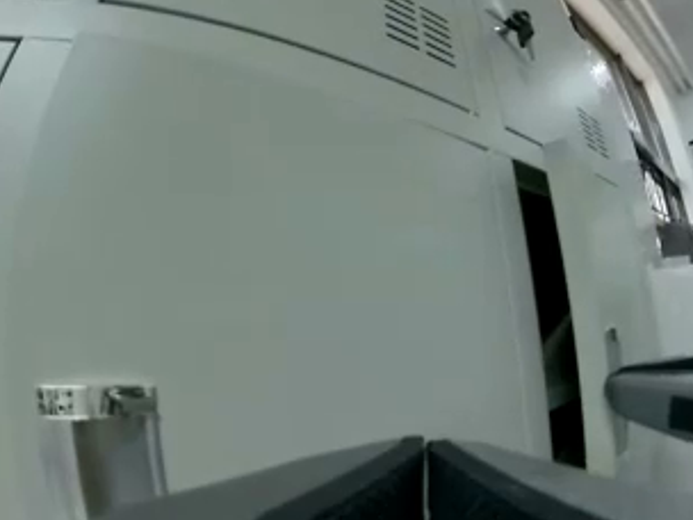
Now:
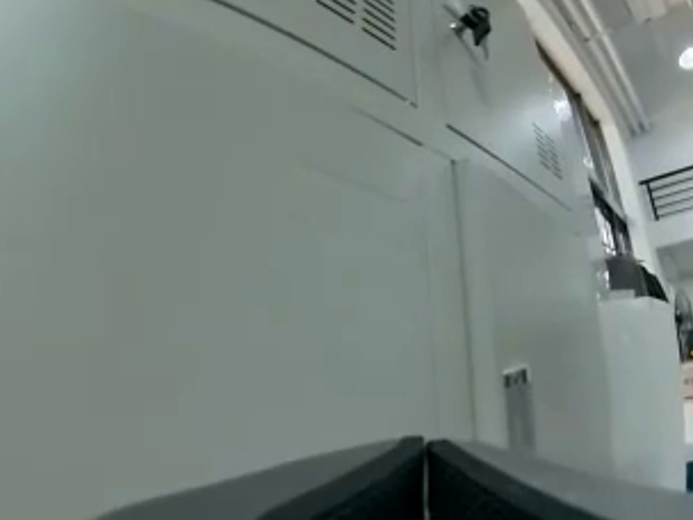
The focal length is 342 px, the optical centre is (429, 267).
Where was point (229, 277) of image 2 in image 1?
[365, 276]
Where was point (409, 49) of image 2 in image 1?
[465, 62]
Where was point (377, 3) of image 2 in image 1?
[433, 24]
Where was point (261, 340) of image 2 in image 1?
[391, 321]
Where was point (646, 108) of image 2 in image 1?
[690, 64]
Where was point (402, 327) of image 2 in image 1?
[486, 304]
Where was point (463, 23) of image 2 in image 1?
[507, 26]
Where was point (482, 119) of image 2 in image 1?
[534, 115]
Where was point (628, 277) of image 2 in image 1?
[681, 243]
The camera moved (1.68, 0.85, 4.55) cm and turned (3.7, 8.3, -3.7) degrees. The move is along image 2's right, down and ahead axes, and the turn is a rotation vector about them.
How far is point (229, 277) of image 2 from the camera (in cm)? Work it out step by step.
Same point in image 1: (365, 276)
Lens distortion: too large to triangulate
Depth by eye ≈ 11.3 cm
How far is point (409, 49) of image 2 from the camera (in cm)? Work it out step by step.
Same point in image 1: (465, 62)
Lens distortion: too large to triangulate
Depth by eye ≈ 23.2 cm
